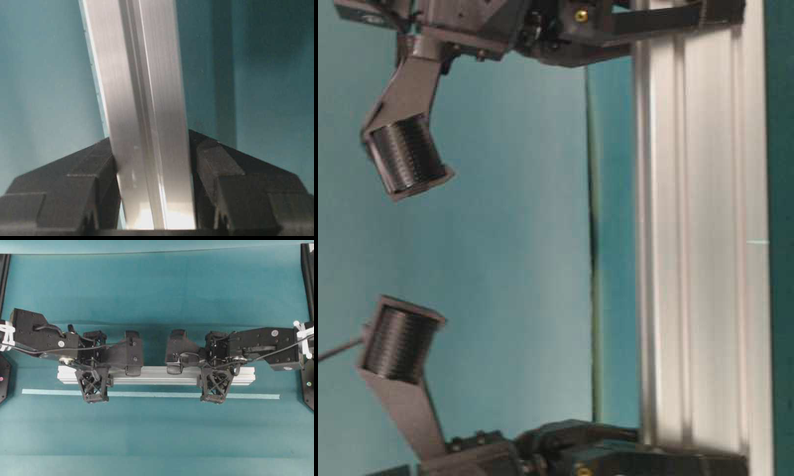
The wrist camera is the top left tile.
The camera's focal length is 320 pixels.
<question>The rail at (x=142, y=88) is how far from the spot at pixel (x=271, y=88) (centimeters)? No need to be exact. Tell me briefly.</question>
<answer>Roughly 11 cm in a straight line.</answer>
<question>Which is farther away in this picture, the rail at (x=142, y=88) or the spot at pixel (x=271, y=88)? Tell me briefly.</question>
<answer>Farther: the spot at pixel (x=271, y=88)</answer>
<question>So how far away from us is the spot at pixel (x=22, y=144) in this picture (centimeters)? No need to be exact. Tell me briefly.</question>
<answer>Estimated at 21 cm.</answer>
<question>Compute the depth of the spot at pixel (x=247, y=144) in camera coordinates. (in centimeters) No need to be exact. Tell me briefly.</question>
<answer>21 cm.</answer>
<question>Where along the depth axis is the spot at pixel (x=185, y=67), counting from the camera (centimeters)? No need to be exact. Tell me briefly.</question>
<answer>Depth: 19 cm.</answer>
